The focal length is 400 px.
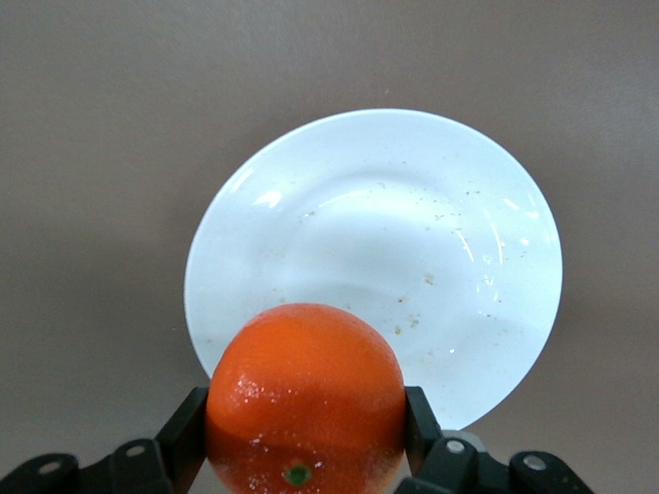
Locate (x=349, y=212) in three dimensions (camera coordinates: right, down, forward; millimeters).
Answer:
(10, -24, 243)

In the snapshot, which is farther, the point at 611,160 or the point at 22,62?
the point at 611,160

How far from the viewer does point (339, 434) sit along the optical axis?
5.03 inches

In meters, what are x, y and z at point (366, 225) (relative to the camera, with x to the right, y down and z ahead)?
(0.021, -0.016, 0.247)

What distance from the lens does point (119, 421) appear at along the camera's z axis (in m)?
0.292

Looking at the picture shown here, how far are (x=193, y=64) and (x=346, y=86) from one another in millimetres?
86

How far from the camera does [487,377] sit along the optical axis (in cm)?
26.4

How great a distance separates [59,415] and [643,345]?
435mm

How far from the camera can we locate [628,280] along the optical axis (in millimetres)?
279

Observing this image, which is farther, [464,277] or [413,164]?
[464,277]

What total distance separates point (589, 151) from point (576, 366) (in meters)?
0.161

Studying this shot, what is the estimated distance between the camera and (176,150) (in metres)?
0.234

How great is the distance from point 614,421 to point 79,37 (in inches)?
17.91

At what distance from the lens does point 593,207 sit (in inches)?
10.24

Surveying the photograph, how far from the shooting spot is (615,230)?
266 mm

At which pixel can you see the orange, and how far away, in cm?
(306, 396), 12.9 cm

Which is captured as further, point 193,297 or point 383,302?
point 383,302

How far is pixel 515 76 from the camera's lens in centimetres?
23.1
